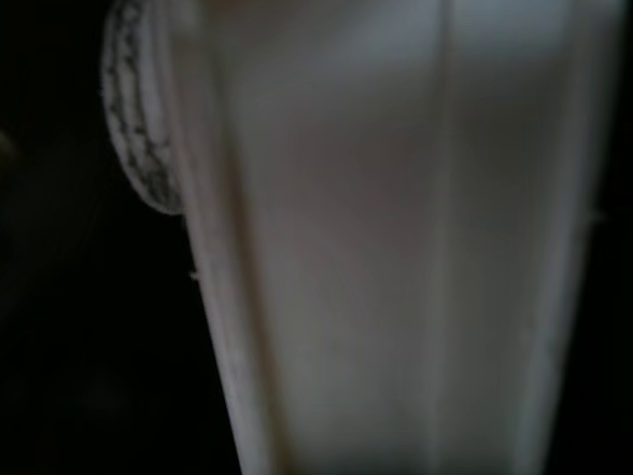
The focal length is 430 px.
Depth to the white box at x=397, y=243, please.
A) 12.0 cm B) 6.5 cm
B) 6.5 cm

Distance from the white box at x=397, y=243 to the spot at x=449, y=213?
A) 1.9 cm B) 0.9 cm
B) 0.9 cm

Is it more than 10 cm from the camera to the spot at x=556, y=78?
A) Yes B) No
B) No

